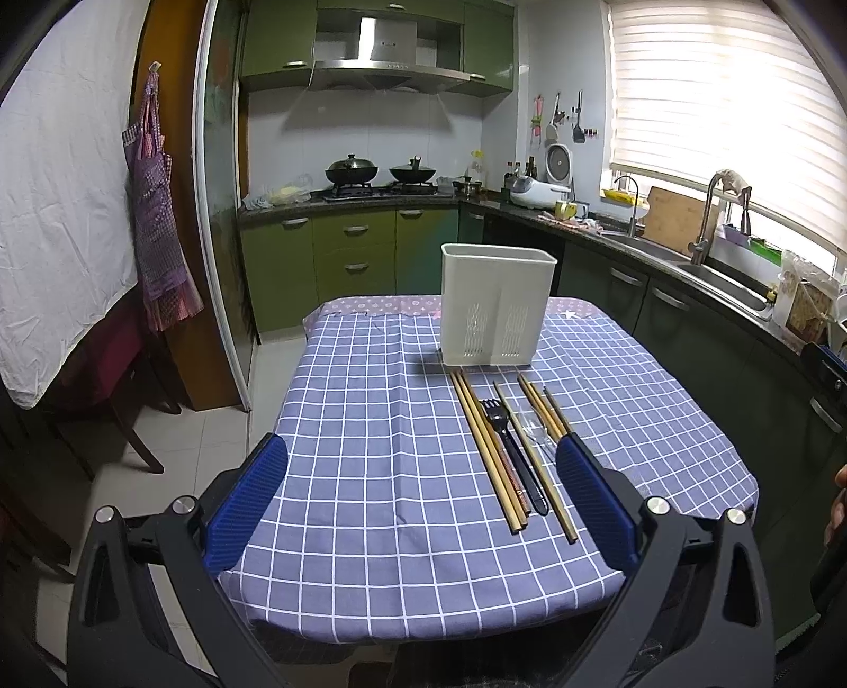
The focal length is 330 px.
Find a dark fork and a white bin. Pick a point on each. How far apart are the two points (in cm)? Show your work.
Dark fork: pixel (495, 412), depth ≈ 37.1 cm
White bin: pixel (495, 290), depth ≈ 39.4 cm
Difference across the image ≈ 14.7 cm
Depth difference = 39.4 - 37.1 = 2.3 cm
Distance = √(difference across the image² + depth difference²) = √(14.7² + 2.3²) = 14.9 cm
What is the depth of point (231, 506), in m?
0.069
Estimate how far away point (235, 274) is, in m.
1.455
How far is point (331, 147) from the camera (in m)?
1.856
